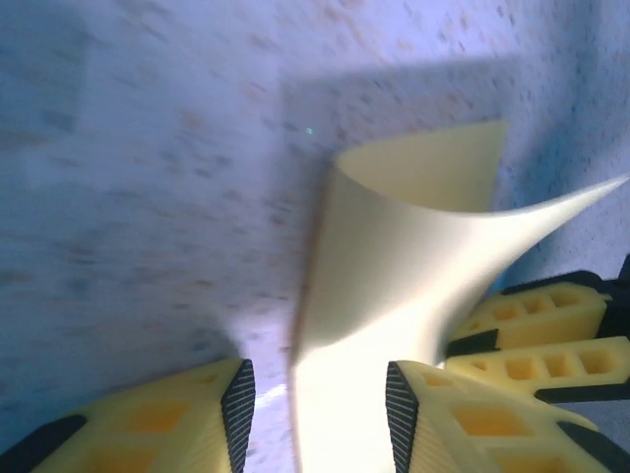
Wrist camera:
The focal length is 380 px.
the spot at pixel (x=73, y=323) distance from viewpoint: 6.6 cm
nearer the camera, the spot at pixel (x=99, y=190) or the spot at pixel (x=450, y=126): the spot at pixel (x=99, y=190)
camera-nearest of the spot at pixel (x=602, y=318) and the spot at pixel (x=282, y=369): the spot at pixel (x=282, y=369)
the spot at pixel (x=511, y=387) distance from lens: 13.1 cm
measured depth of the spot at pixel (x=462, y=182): 13.1 cm
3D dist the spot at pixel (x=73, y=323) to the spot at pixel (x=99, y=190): 2.4 cm
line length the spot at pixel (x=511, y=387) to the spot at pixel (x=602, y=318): 4.8 cm
